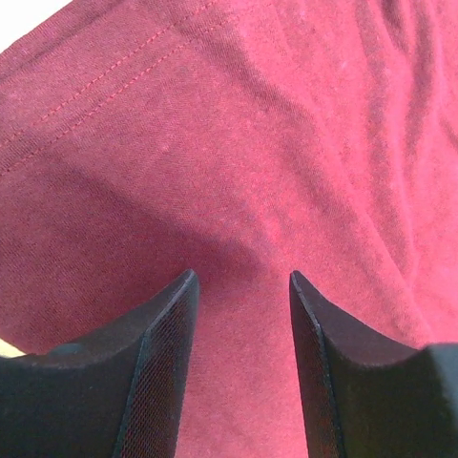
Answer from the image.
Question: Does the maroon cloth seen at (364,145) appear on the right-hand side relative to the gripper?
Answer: yes

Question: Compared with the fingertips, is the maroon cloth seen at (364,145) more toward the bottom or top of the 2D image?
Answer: The maroon cloth seen at (364,145) is nearer the top of the 2D image than the fingertips.

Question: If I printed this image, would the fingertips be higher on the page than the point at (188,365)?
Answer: Yes.

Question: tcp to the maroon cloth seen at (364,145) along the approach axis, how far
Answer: Looks like 6.3 cm.

